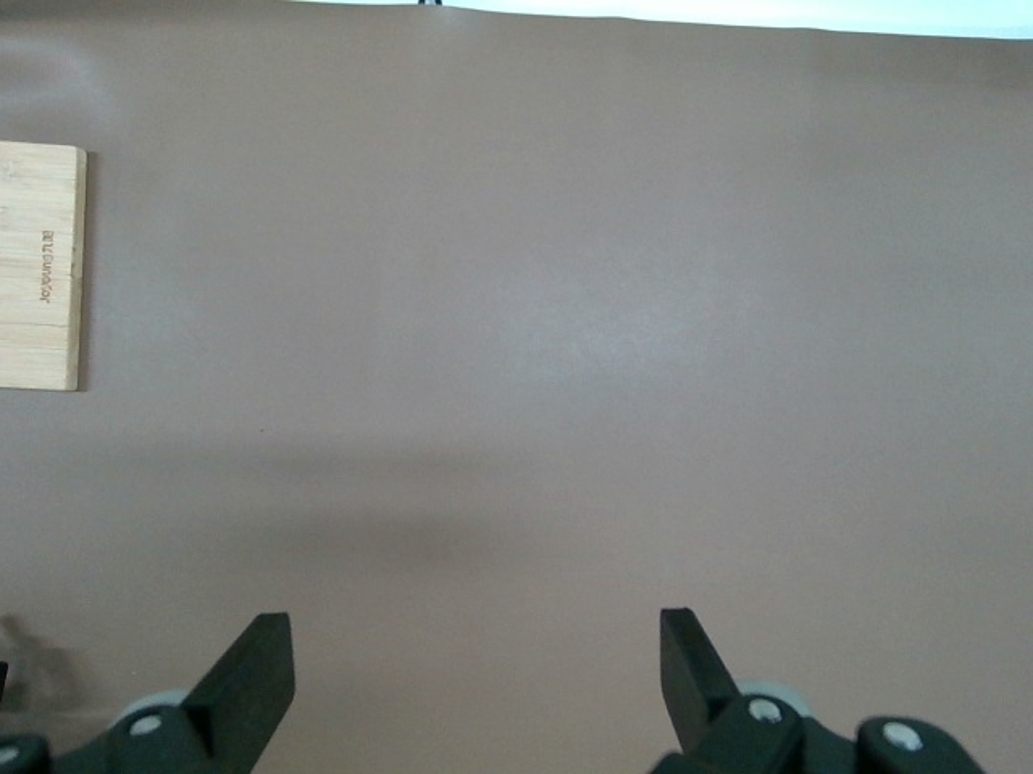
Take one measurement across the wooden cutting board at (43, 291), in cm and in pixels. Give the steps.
Real size ~ 23.7 cm
Edge pixels: (43, 145), (43, 389)
Apparent size = 389 - 145 = 244 px
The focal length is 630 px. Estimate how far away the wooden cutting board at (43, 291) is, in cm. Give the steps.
Distance = focal length * real size / apparent size = 630 * 23.7 / 244 = 61.2 cm
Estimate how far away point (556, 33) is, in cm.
61.9
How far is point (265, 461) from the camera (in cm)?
62.8
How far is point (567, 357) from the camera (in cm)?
62.8
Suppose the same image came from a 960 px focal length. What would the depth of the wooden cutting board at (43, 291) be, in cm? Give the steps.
Distance = focal length * real size / apparent size = 960 * 23.7 / 244 = 93.2 cm
